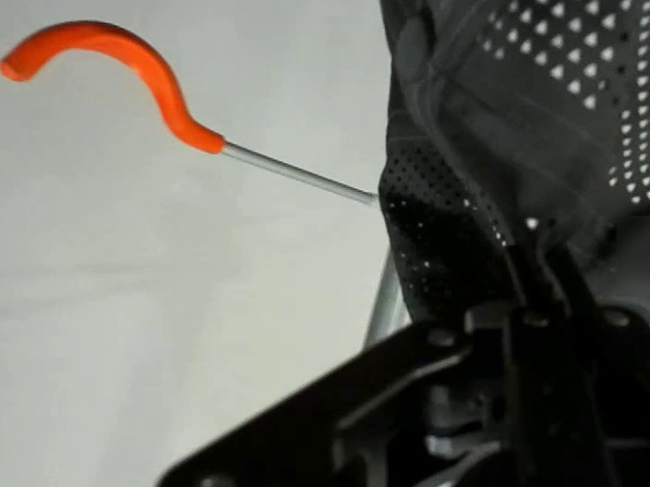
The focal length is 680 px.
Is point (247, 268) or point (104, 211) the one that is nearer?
point (247, 268)

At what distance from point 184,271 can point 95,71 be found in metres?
0.33

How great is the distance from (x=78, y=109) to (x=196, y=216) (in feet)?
0.83

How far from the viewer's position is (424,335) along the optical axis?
0.12 m

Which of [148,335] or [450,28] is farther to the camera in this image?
[148,335]

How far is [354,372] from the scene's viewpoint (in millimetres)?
114

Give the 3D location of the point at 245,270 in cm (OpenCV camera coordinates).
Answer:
(-8.9, 3.1, 79.6)

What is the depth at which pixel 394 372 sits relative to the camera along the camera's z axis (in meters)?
0.11

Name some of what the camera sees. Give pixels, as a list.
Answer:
- orange hook [136, 56]

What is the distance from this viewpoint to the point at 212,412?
30.27 inches

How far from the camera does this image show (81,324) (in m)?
0.86

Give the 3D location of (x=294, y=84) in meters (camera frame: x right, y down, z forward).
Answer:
(-0.036, -0.194, 0.840)

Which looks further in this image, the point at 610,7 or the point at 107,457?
the point at 107,457

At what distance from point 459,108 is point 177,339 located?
2.298ft

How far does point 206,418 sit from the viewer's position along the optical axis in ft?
2.53

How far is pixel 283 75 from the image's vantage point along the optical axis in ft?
2.79

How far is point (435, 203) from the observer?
16.4cm

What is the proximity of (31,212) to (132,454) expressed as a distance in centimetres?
34.7
